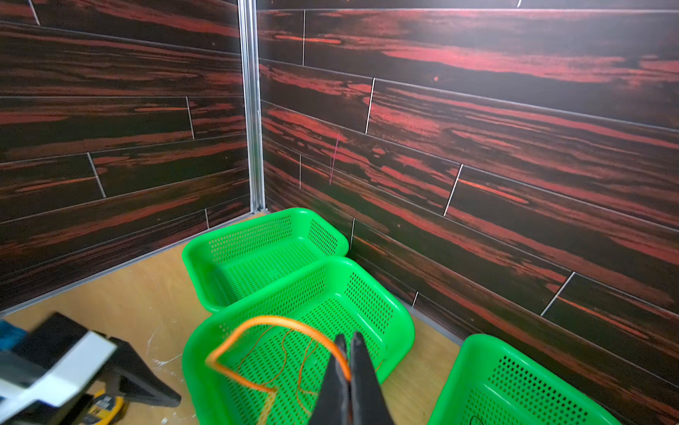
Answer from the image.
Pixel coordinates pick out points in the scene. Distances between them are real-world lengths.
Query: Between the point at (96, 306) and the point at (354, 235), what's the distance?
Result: 63.1 centimeters
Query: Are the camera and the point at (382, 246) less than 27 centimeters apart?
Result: no
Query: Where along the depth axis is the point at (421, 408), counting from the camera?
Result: 44.8 centimeters
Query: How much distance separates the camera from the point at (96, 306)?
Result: 53.4 centimeters
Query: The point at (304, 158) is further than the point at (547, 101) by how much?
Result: 38.6 centimeters
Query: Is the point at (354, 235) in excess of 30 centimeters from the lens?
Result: yes
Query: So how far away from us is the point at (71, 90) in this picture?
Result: 50.3 centimeters
